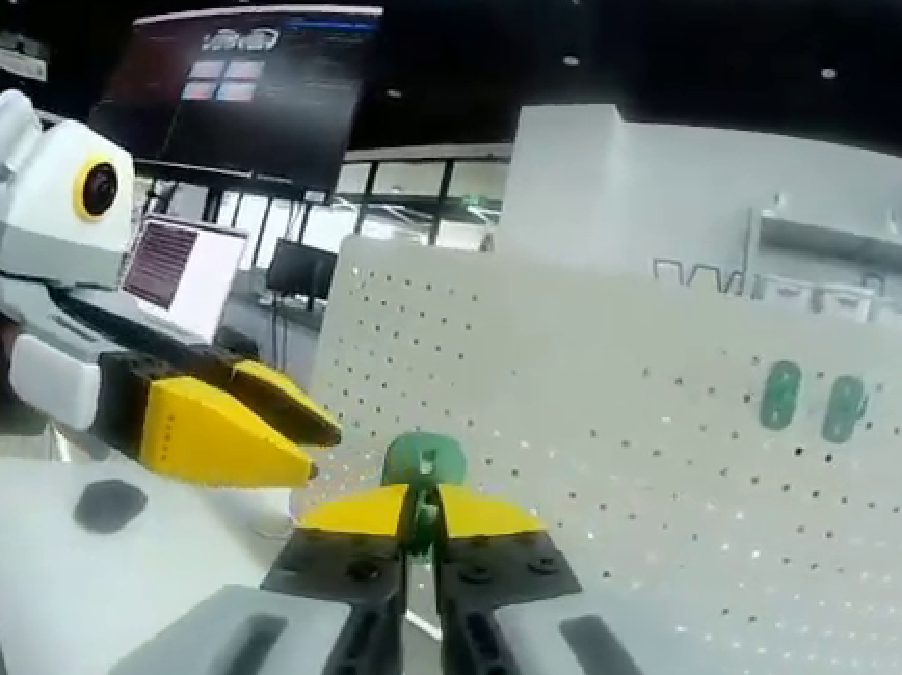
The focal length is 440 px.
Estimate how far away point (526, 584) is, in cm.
5.9
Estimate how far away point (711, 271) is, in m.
2.182
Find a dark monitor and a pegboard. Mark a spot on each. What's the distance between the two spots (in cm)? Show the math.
Dark monitor: pixel (298, 268), depth ≈ 277.1 cm
Pegboard: pixel (580, 383), depth ≈ 29.9 cm
Difference across the image ≈ 86.8 cm
Depth difference = 277.1 - 29.9 = 247.2 cm
Total distance = √(difference across the image² + depth difference²) = √(86.8² + 247.2²) = 262.0 cm
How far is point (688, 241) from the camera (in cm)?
230.7
